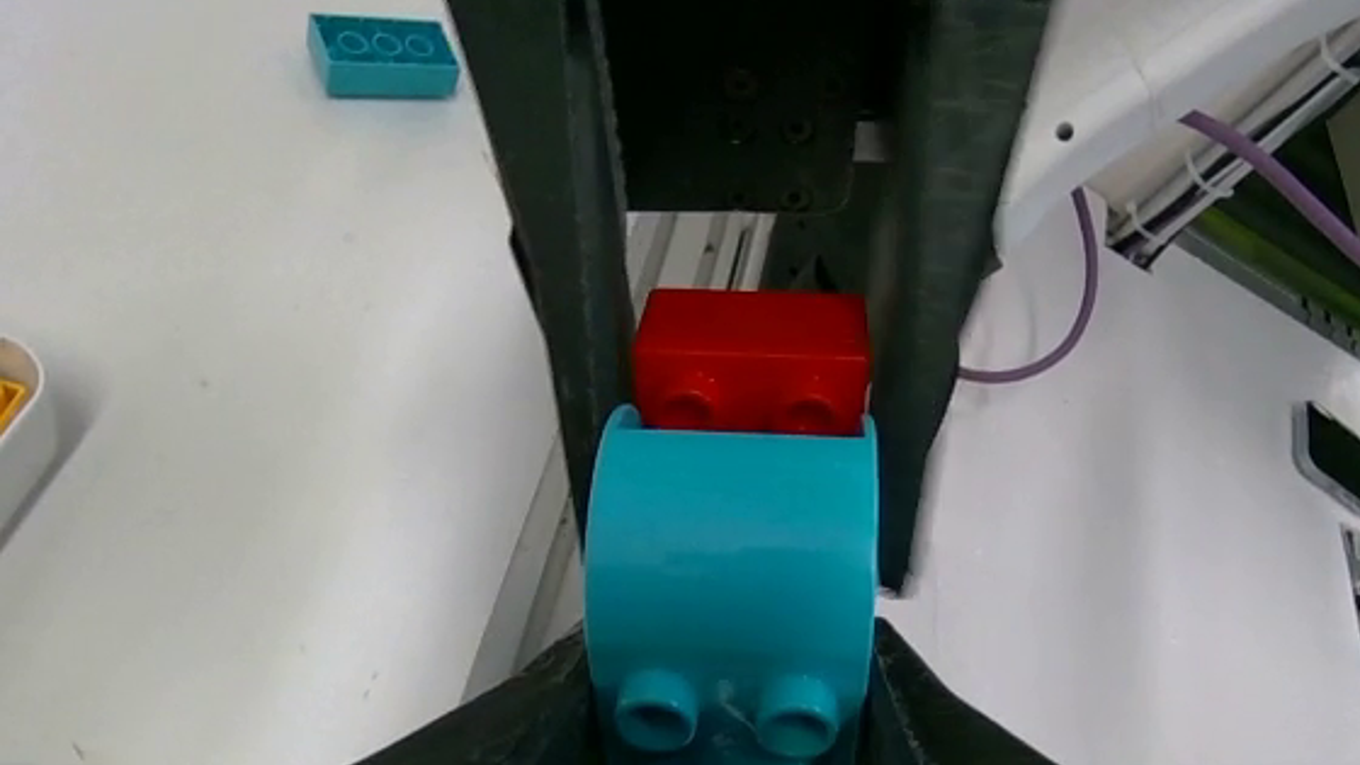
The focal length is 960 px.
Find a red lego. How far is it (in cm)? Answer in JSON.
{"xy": [724, 360], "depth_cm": 12.6}
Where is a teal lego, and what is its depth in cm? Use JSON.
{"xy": [732, 540], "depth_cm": 10.8}
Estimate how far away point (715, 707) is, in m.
0.116
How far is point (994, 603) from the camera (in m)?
0.524
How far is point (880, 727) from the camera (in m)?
0.105
